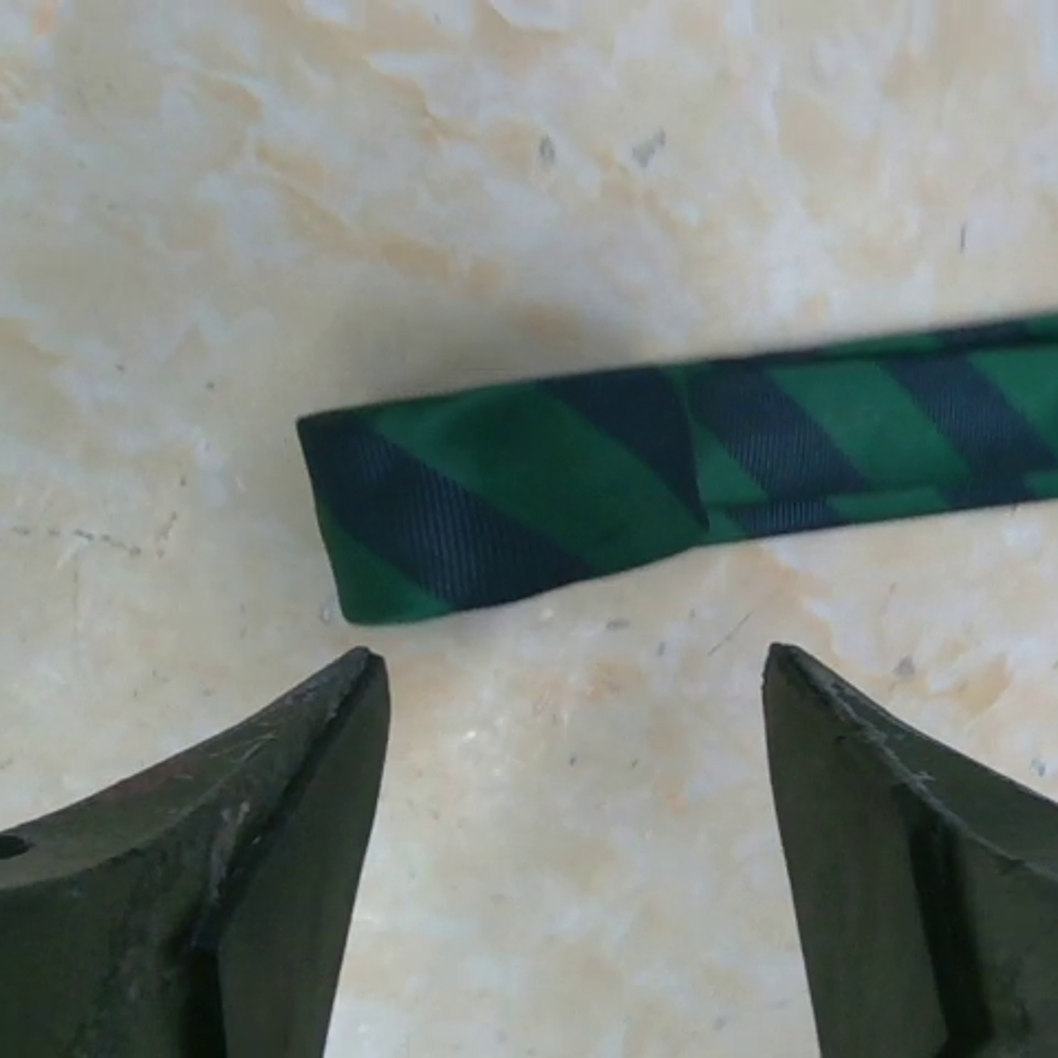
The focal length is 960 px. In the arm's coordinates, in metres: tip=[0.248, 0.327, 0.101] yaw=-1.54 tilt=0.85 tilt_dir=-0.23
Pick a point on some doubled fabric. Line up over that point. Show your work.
Doubled fabric: at (499, 490)
Spot straight below the gripper: (480, 598)
Gap right in the image ~ -0.006 m
Gap up in the image ~ 0.027 m
Image right, in the arm's axes = (cos(yaw), sin(yaw)) = (cos(-1.54), sin(-1.54)) = (0.031, -1.000)
Image up, in the arm's axes = (-sin(yaw), cos(yaw)) = (1.000, 0.031)
Move = gap right * image right + gap up * image up = -0.006 * (0.031, -1.000) + 0.027 * (1.000, 0.031) = (0.027, 0.007) m
Target = tip + move = (0.248, 0.327) + (0.027, 0.007) = (0.275, 0.334) m
Length of the move = sqrt(0.027**2 + 0.007**2) = 0.028 m
Already lined up (within 0.02 m)? 0.028 >= 0.02, so no
